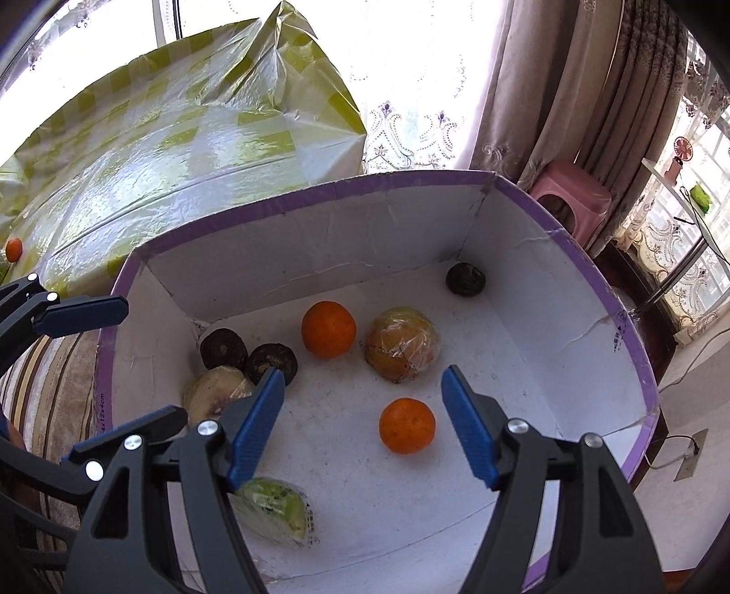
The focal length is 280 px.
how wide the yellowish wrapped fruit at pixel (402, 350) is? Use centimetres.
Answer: 5.9 cm
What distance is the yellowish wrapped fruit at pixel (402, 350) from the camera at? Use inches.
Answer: 8.2 in
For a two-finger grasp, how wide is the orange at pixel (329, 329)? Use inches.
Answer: 1.8 in
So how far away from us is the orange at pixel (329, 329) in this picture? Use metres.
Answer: 0.208 m
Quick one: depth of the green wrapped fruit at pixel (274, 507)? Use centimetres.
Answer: 12.4 cm
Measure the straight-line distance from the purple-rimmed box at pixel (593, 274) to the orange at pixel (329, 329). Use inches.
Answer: 8.2 in
